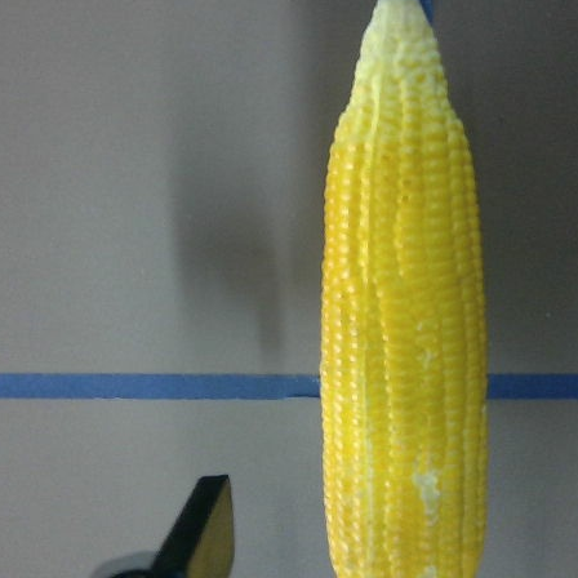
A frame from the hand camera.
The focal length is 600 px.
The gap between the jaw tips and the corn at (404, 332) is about 0.041 m.
